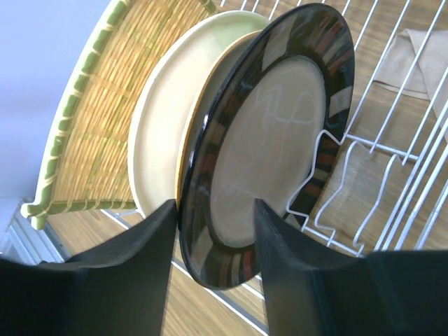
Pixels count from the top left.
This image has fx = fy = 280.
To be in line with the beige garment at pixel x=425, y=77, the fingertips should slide twenty-two centimetres right.
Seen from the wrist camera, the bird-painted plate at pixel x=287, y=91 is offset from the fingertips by five centimetres right.
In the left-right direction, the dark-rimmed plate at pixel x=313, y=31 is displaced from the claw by six centimetres right.
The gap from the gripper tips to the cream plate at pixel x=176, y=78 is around nine centimetres.
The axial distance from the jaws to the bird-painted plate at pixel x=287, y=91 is nine centimetres.
